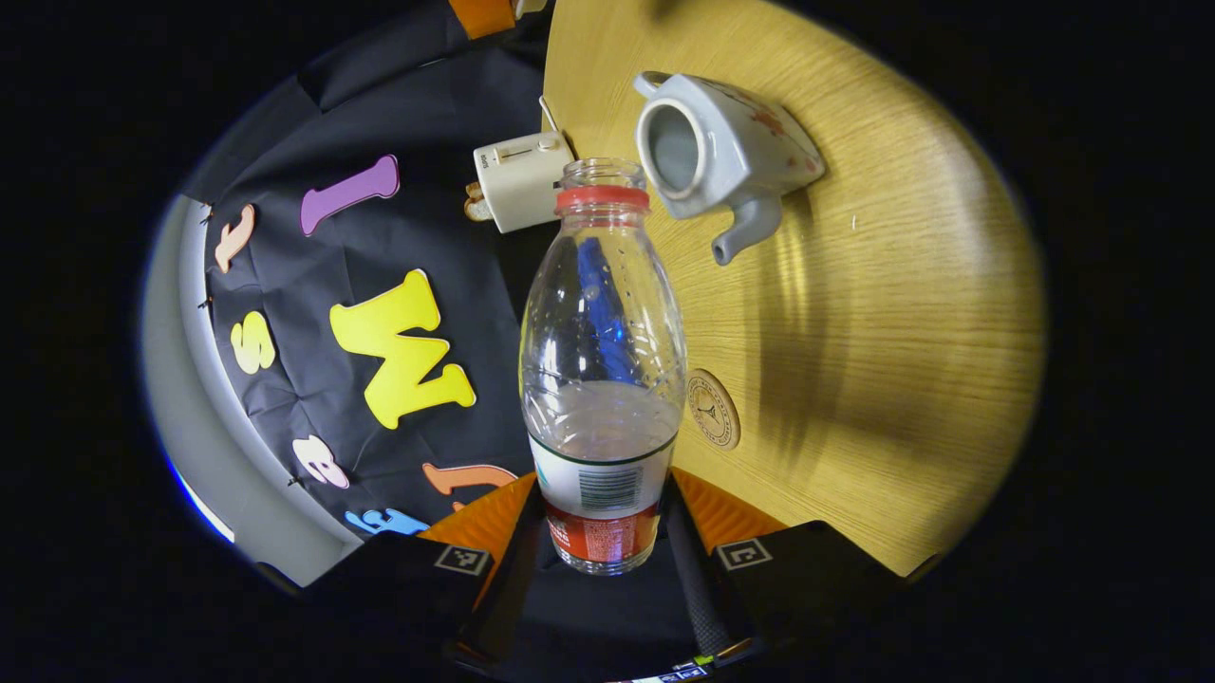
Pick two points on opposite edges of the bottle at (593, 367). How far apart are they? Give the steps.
Actual size: about 5.6 cm
Edges: (519, 367), (685, 367)
Apparent size = 685 - 519 = 166 px
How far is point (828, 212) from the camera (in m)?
0.11
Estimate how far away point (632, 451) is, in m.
0.09
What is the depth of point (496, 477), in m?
0.65
